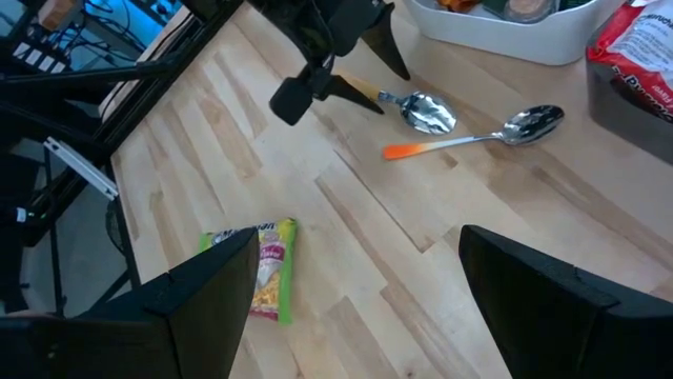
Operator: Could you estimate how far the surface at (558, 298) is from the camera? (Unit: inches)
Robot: 2.8
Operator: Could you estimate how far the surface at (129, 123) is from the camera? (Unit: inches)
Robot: 26.7
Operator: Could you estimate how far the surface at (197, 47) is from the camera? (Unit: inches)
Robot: 25.5
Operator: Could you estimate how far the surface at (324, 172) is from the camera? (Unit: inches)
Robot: 16.5
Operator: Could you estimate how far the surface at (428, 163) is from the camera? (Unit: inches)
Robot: 14.1
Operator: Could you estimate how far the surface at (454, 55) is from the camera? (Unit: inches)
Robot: 15.0
